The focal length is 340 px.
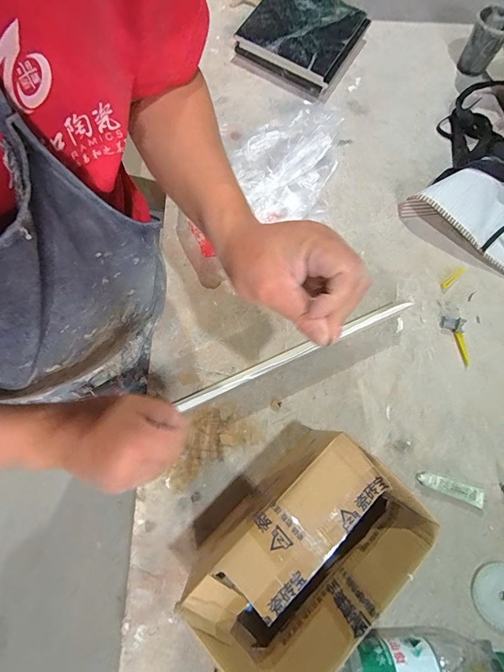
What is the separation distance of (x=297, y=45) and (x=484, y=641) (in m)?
1.004

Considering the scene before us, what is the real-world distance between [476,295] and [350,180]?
294 mm

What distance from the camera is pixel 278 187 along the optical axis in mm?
586

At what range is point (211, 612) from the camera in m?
0.315

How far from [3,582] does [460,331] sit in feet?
5.153

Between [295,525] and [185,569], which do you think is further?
[185,569]

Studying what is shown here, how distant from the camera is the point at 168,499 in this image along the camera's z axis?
1.546ft

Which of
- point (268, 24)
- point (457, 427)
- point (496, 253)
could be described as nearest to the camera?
point (457, 427)

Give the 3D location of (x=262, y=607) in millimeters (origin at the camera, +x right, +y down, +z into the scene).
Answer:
(10, 241, 298)

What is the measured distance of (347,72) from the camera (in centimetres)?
68.2

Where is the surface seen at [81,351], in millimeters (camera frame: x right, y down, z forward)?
(-174, 16, 342)

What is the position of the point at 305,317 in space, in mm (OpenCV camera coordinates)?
(40, -14, 253)

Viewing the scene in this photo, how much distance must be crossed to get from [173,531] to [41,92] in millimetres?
486

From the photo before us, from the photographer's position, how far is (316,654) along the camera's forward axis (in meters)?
0.312

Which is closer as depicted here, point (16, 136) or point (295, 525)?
point (16, 136)

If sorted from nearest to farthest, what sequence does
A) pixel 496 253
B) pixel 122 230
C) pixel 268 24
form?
pixel 122 230 < pixel 496 253 < pixel 268 24

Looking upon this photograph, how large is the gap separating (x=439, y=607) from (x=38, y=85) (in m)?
0.667

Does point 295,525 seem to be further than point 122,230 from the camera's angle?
Yes

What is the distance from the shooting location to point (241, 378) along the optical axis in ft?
1.527

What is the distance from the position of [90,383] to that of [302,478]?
322 millimetres

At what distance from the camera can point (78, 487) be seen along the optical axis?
1.237 metres

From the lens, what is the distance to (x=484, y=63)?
0.659 metres

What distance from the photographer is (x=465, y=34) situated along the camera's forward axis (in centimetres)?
66.0
